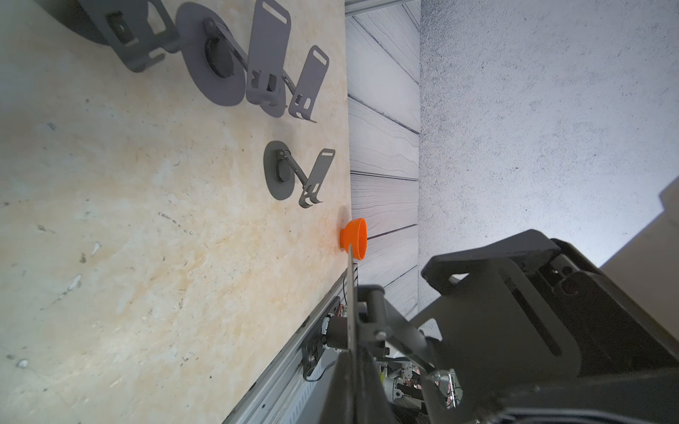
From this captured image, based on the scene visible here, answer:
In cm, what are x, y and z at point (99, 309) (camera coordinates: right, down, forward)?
(-16.6, 5.3, 15.8)

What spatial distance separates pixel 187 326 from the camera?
0.22 m

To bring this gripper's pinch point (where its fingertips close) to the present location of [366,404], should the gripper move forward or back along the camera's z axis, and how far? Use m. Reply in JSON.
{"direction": "back", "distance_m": 0.032}

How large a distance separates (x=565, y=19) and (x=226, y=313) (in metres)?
0.92

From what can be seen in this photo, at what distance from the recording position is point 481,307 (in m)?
0.12

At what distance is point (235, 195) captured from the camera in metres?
0.28

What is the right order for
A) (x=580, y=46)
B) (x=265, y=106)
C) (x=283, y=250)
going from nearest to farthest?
(x=265, y=106), (x=283, y=250), (x=580, y=46)

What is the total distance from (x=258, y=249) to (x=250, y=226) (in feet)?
0.11

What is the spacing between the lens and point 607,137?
591 mm

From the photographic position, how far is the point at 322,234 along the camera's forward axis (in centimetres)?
53.7

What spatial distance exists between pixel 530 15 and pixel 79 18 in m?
0.85

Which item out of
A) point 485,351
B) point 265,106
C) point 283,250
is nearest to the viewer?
point 485,351

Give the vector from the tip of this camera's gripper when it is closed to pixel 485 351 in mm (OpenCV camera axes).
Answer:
(66, 6, 18)

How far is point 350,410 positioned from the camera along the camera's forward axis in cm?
6.3

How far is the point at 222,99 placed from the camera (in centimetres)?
25.4

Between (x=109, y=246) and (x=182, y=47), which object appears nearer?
(x=109, y=246)

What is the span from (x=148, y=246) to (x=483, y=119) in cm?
77.4

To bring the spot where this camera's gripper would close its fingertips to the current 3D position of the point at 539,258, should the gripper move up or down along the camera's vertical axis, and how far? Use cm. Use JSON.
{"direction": "up", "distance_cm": 3.3}

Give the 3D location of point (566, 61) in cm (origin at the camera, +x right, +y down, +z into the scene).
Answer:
(54.0, -38.2, 58.8)

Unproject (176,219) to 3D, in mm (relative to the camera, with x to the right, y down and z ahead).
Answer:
(-150, -5, 208)

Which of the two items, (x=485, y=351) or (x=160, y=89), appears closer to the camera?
(x=485, y=351)

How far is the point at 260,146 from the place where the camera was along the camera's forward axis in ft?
1.04

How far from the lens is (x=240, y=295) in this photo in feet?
0.94

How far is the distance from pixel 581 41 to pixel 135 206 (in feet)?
3.00

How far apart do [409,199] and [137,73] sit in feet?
2.21

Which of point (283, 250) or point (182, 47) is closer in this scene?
point (182, 47)

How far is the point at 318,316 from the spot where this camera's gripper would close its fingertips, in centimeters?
43.3
